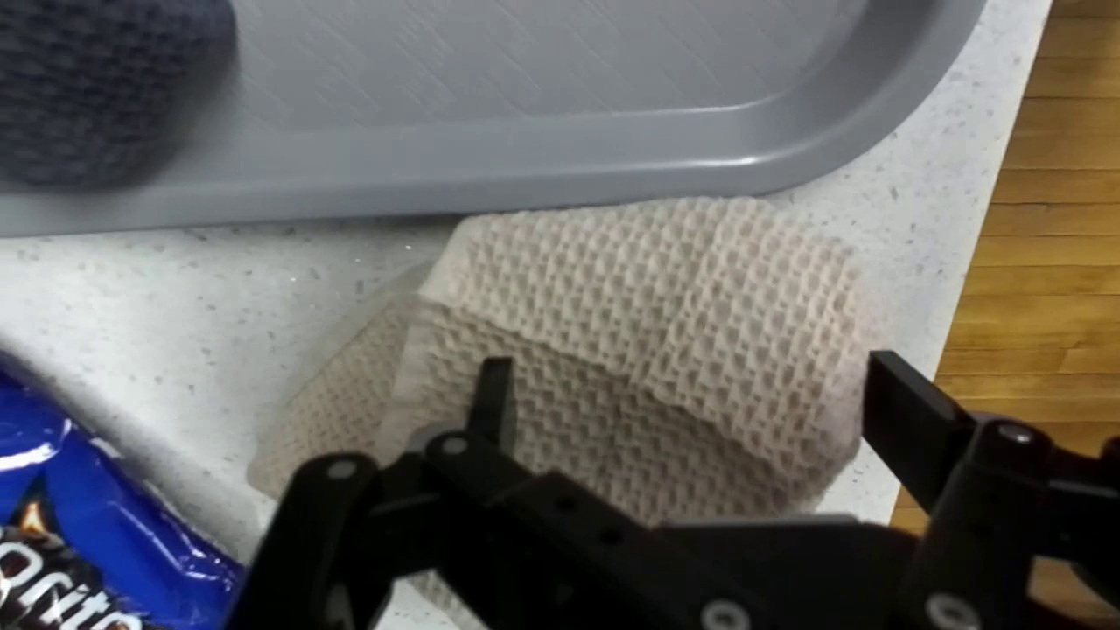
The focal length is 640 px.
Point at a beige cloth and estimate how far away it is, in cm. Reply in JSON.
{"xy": [678, 311], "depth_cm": 14.7}
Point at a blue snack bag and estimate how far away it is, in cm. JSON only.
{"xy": [107, 565], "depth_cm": 20.2}
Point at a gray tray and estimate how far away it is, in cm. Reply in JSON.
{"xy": [398, 106], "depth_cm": 17.1}
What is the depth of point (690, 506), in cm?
14.7
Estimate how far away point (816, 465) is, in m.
0.136
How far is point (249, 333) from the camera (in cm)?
20.4
